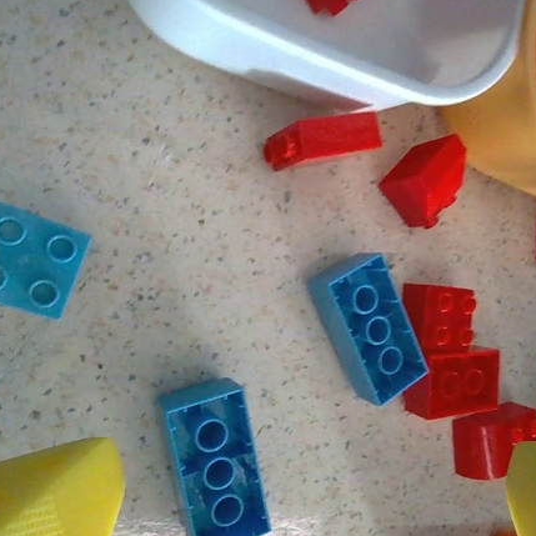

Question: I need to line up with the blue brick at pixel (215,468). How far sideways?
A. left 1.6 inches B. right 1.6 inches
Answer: A

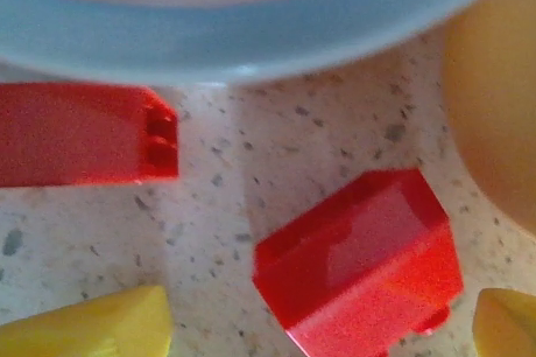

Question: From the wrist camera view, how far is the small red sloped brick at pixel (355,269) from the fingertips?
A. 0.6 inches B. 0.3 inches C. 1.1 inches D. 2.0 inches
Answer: C

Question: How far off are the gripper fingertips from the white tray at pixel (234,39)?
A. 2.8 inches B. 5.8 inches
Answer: A

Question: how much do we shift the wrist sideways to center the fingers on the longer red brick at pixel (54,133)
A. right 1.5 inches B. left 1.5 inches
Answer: B

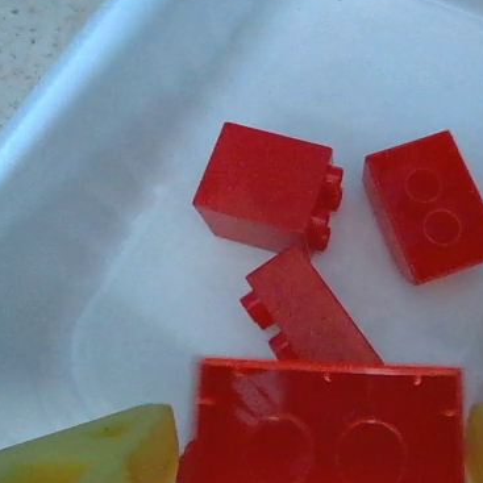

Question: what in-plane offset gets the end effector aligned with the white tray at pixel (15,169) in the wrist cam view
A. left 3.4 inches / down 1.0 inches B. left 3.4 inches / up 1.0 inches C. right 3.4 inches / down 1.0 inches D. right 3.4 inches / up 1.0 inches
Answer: B

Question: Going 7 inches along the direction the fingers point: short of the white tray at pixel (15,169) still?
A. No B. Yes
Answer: A

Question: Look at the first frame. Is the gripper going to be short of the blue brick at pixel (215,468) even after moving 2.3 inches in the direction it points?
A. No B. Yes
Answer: B

